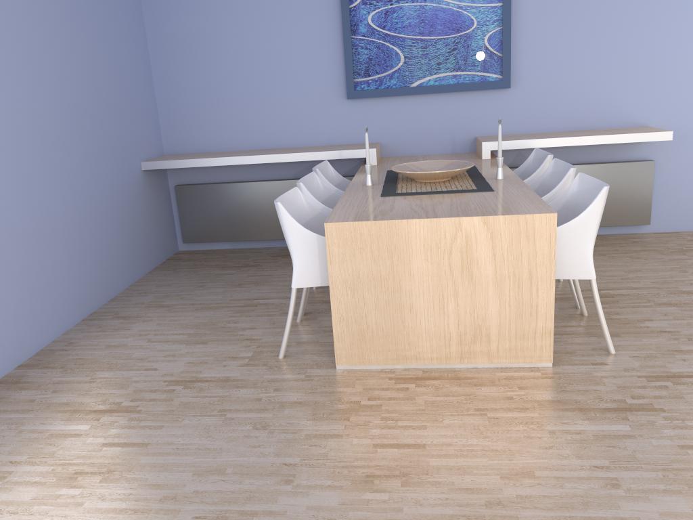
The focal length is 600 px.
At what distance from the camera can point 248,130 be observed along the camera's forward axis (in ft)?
16.2

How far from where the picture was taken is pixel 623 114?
4.59m

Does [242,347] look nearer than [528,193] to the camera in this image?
No

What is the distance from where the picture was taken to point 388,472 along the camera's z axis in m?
2.08

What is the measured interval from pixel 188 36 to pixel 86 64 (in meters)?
1.09

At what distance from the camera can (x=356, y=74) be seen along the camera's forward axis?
4656mm

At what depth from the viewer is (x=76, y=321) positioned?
3714 mm

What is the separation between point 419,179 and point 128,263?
2.26 metres

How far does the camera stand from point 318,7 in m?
4.61

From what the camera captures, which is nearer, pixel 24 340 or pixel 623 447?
pixel 623 447

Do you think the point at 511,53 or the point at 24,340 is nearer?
the point at 24,340

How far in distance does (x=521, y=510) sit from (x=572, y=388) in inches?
32.8

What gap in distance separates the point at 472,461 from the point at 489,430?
0.21 meters

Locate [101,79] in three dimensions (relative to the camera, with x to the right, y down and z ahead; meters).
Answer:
(-1.68, -1.23, 4.10)

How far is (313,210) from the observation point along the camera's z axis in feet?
10.8

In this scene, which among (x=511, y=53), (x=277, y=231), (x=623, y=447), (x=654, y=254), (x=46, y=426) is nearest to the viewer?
(x=623, y=447)

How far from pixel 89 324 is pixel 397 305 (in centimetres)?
205

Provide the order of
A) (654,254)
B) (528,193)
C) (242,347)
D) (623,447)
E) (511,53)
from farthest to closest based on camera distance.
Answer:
1. (511,53)
2. (654,254)
3. (242,347)
4. (528,193)
5. (623,447)

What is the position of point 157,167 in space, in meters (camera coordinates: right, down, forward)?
(-1.46, -0.71, 4.64)

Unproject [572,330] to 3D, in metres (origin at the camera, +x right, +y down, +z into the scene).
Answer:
(1.17, 0.37, 3.11)

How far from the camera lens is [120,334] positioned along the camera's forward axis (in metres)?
3.49

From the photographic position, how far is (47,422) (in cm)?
257

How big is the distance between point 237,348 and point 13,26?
211cm
